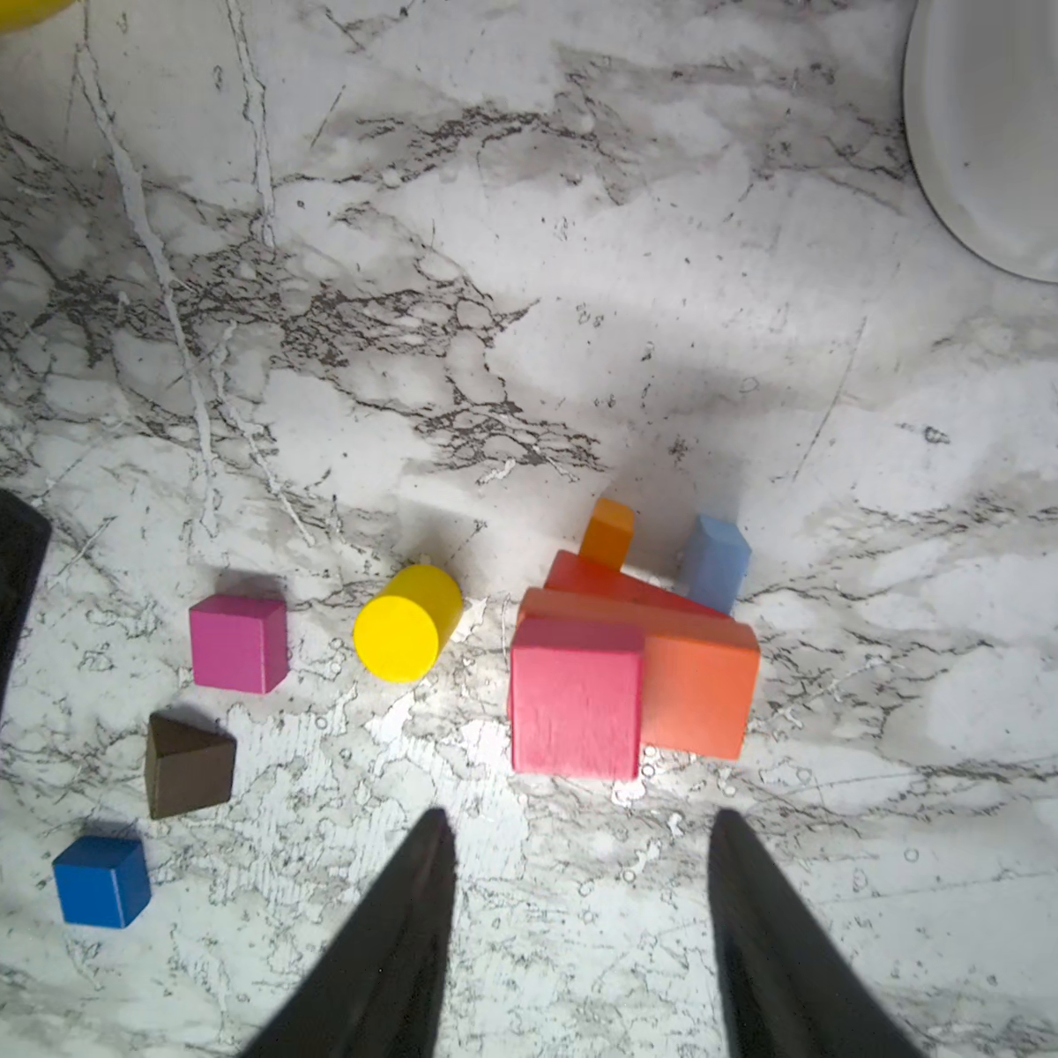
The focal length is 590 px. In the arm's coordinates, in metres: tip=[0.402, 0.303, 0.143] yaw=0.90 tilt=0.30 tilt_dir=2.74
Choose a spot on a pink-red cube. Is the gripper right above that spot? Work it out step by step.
Pink-red cube: at (577, 698)
Going straight down, the gripper lands at: (592, 720)
Error right in the picture ≈ -0.004 m
Error up in the picture ≈ 0.005 m
Picture right, in the arm's axes = (cos(yaw), sin(yaw)) = (cos(0.90), sin(0.90)) = (0.622, 0.783)
Picture up, in the arm's axes = (-sin(yaw), cos(yaw)) = (-0.783, 0.622)
Move = error right * picture right + error up * picture up = -0.004 * (0.622, 0.783) + 0.005 * (-0.783, 0.622) = (-0.006, 0.000) m
Target = tip + move = (0.402, 0.303) + (-0.006, 0.000) = (0.396, 0.303) m
Length of the move = sqrt((-0.006)^2 + 0.000^2) = 0.006 m
Lined up (within 0.02 m)? 0.006 < 0.02, so yes
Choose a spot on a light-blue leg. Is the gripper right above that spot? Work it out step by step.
Light-blue leg: at (713, 561)
Going straight down, the gripper lands at: (592, 720)
Error right in the picture ≈ 0.033 m
Error up in the picture ≈ 0.019 m
Picture right, in the arm's axes = (cos(yaw), sin(yaw)) = (cos(0.90), sin(0.90)) = (0.622, 0.783)
Picture up, in the arm's axes = (-sin(yaw), cos(yaw)) = (-0.783, 0.622)
Move = error right * picture right + error up * picture up = 0.033 * (0.622, 0.783) + 0.019 * (-0.783, 0.622) = (0.006, 0.038) m
Target = tip + move = (0.402, 0.303) + (0.006, 0.038) = (0.408, 0.341) m
Length of the move = sqrt(0.006^2 + 0.038^2) = 0.038 m
Lined up (within 0.02 m)? 0.038 >= 0.02, so no
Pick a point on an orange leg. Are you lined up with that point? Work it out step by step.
Orange leg: at (608, 533)
Going straight down, the gripper lands at: (592, 720)
Error right in the picture ≈ 0.001 m
Error up in the picture ≈ 0.026 m
Picture right, in the arm's axes = (cos(yaw), sin(yaw)) = (cos(0.90), sin(0.90)) = (0.622, 0.783)
Picture up, in the arm's axes = (-sin(yaw), cos(yaw)) = (-0.783, 0.622)
Move = error right * picture right + error up * picture up = 0.001 * (0.622, 0.783) + 0.026 * (-0.783, 0.622) = (-0.020, 0.017) m
Target = tip + move = (0.402, 0.303) + (-0.020, 0.017) = (0.382, 0.320) m
Length of the move = sqrt((-0.020)^2 + 0.017^2) = 0.026 m
Lined up (within 0.02 m)? 0.026 >= 0.02, so no
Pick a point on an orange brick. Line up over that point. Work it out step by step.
Orange brick: at (700, 689)
Going straight down, the gripper lands at: (592, 720)
Error right in the picture ≈ 0.024 m
Error up in the picture ≈ 0.001 m
Picture right, in the arm's axes = (cos(yaw), sin(yaw)) = (cos(0.90), sin(0.90)) = (0.622, 0.783)
Picture up, in the arm's axes = (-sin(yaw), cos(yaw)) = (-0.783, 0.622)
Move = error right * picture right + error up * picture up = 0.024 * (0.622, 0.783) + 0.001 * (-0.783, 0.622) = (0.014, 0.019) m
Target = tip + move = (0.402, 0.303) + (0.014, 0.019) = (0.416, 0.322) m
Length of the move = sqrt(0.014^2 + 0.019^2) = 0.024 m
Lined up already (within 0.02 m)? 0.024 >= 0.02, so no
